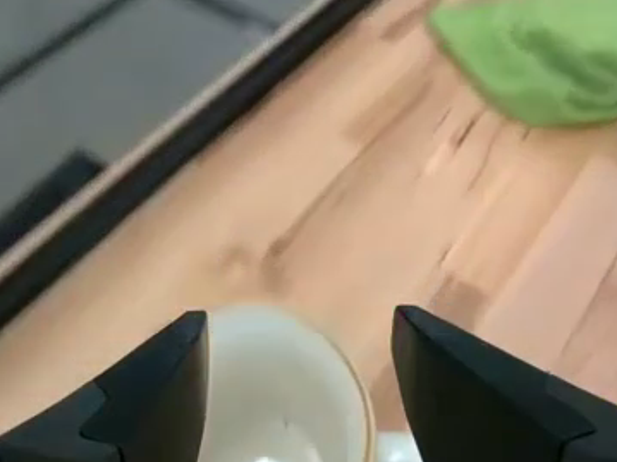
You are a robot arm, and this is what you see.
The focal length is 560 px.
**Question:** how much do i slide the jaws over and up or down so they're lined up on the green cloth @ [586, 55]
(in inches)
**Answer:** 8.7 inches to the right and 1.7 inches up, roughly.

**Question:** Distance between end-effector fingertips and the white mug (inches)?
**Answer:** It's 4.1 inches.

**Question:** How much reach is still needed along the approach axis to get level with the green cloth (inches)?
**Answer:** It's 11.8 inches.

